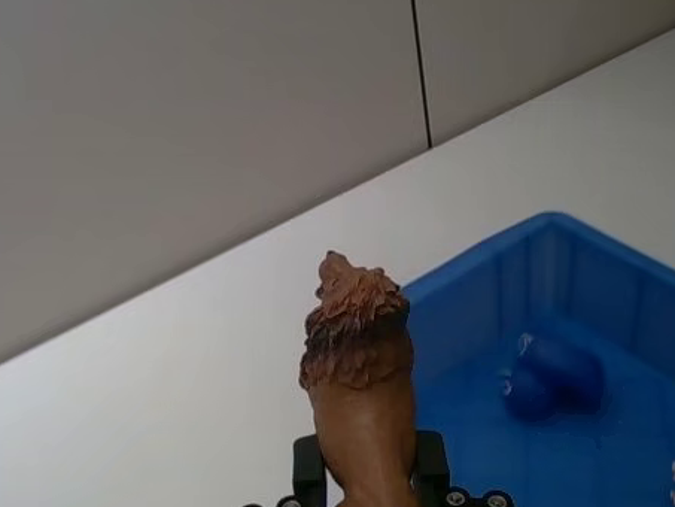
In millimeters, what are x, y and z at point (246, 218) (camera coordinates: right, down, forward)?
(-78, -30, 505)

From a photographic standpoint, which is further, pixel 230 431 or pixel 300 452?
pixel 230 431

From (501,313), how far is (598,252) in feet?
0.21

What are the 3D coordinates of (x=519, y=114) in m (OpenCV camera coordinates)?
(0.182, -0.140, 0.588)

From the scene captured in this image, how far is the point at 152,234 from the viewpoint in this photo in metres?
0.46

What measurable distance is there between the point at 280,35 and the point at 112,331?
0.26m

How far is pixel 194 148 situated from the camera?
457 mm

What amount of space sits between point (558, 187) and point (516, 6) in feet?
0.65

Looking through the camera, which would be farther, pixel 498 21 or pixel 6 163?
pixel 498 21

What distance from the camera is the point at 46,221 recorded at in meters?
0.42

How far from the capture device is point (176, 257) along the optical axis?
1.578 ft

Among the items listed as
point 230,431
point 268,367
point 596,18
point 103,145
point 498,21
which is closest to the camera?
point 230,431

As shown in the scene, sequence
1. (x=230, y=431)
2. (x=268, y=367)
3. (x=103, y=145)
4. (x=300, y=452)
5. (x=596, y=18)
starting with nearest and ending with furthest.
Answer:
(x=300, y=452), (x=230, y=431), (x=268, y=367), (x=103, y=145), (x=596, y=18)

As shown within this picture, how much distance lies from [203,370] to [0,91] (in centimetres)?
22.1

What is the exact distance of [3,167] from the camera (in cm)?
39.5

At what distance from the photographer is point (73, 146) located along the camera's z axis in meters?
0.41

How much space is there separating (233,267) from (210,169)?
8.1cm

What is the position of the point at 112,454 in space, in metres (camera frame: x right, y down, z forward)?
(-0.131, 0.116, 0.339)

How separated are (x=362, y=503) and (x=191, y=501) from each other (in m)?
0.19

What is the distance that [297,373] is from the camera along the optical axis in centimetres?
37.1

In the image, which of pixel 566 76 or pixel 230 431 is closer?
pixel 230 431

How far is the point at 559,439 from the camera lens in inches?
11.79

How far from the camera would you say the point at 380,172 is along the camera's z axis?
56.2cm
